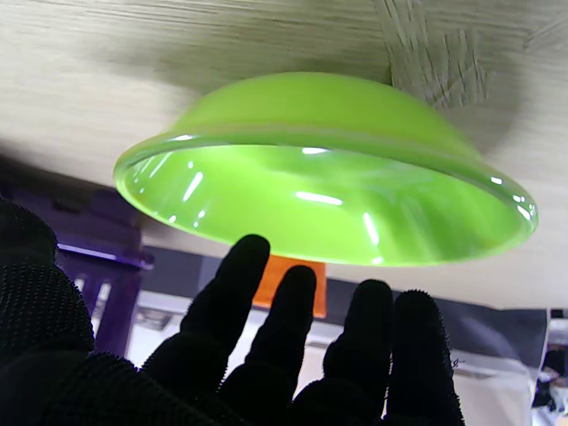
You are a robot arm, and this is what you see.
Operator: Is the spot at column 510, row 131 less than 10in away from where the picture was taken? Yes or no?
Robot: yes
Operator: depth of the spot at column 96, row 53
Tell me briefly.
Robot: Depth: 4.7in.
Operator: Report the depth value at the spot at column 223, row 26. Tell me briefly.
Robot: 4.1in or so.
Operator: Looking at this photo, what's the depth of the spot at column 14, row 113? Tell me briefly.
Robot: Somewhere near 6.9in.
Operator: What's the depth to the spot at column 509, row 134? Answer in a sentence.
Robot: I'd estimate 5.5in.
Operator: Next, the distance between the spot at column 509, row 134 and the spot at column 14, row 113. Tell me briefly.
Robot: ~10.0in
